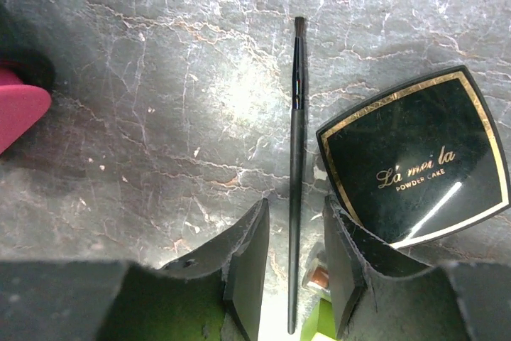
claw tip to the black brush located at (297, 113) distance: 4 cm
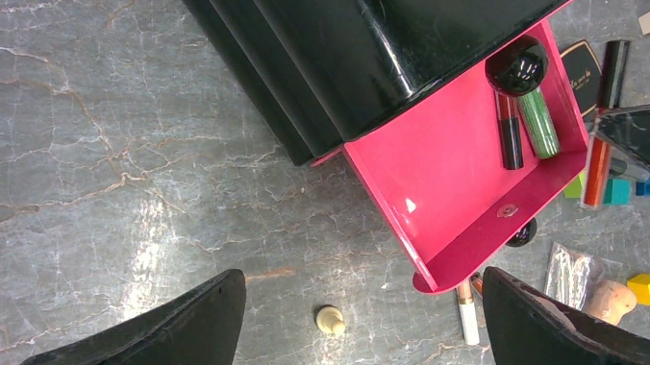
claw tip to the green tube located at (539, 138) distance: 23 cm
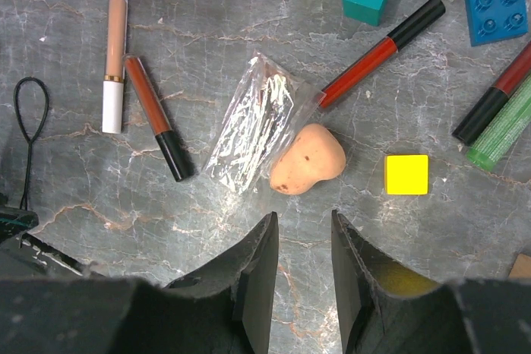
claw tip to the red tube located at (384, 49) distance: 13 cm
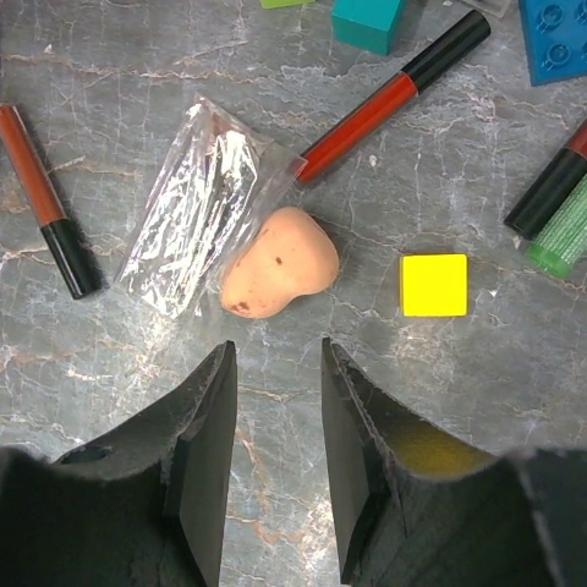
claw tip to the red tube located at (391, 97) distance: 14 cm
